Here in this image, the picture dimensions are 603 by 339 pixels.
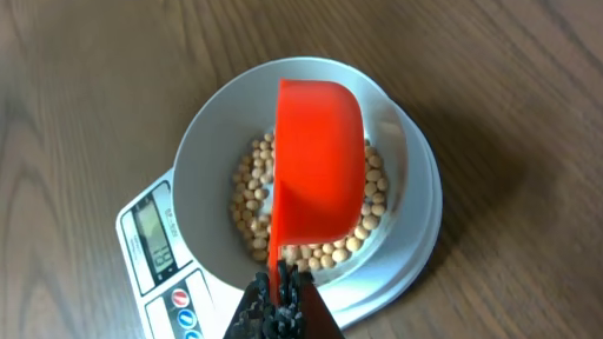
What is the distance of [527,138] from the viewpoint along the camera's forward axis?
231 mm

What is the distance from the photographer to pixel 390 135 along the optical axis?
0.182 meters

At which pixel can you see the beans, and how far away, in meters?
[249,199], 0.216 meters

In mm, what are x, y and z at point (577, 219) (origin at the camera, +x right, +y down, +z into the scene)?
(144, 26, 211)

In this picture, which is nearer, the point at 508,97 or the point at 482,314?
the point at 482,314

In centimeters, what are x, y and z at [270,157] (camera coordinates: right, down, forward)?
(-1.9, -0.7, 22.2)

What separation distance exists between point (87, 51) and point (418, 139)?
36.3 cm

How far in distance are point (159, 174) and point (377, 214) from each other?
194 mm

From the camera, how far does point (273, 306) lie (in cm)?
8.4

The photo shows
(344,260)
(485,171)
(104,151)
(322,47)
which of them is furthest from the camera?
(104,151)

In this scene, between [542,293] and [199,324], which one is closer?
[542,293]

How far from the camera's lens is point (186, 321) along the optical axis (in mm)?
240

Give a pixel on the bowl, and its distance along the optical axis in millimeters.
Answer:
(214, 175), 218 millimeters

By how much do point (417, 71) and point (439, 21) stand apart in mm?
40

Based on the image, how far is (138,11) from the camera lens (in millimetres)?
386

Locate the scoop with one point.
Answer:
(317, 157)

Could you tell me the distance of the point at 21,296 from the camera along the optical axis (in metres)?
0.316

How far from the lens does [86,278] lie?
0.298 m

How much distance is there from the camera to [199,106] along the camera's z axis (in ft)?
1.043

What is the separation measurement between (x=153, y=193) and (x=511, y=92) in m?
0.249
